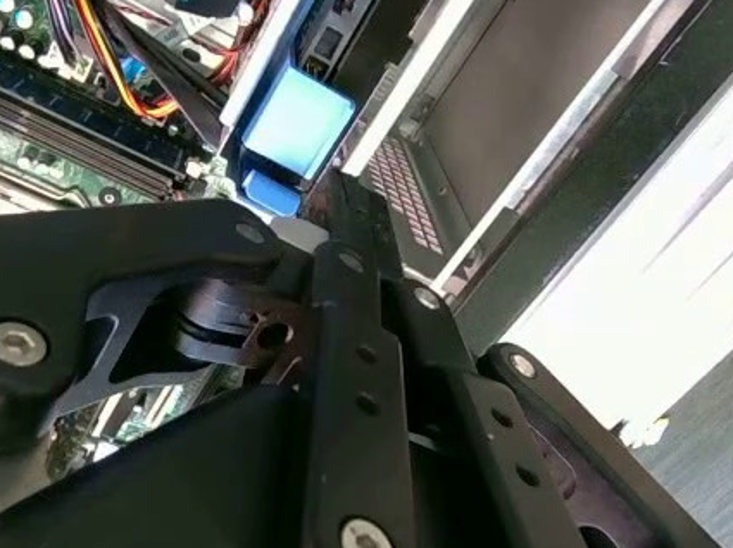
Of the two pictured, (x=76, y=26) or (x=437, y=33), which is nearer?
(x=437, y=33)

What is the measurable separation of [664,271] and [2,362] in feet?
1.379

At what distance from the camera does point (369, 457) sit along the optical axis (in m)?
0.077

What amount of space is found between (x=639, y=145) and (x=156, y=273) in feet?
0.460

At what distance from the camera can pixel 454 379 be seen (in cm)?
10.2

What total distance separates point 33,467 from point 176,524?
0.057 feet

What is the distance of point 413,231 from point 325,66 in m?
0.080

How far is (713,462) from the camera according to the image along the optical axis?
5.895 feet

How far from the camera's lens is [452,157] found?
11.80 inches

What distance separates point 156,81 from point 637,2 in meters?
0.189

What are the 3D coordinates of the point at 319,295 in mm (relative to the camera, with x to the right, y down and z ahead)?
(-7, 3, 107)

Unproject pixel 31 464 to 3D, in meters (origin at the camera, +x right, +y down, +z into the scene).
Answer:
(-0.035, 0.020, 0.069)

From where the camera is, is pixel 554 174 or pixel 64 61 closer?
pixel 554 174

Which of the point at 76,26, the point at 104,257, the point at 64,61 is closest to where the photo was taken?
the point at 104,257

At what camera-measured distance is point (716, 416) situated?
1710 millimetres

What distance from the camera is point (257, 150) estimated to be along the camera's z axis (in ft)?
0.631

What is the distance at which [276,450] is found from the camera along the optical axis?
0.080 m

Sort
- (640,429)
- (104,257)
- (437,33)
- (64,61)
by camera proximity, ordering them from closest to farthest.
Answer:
(104,257) → (437,33) → (64,61) → (640,429)

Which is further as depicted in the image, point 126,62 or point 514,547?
point 126,62

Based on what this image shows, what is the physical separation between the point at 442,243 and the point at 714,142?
0.706 feet

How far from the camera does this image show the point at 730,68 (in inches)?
6.94

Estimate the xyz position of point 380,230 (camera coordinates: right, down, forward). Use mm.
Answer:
(3, -9, 146)

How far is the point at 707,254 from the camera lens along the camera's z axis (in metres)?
0.423
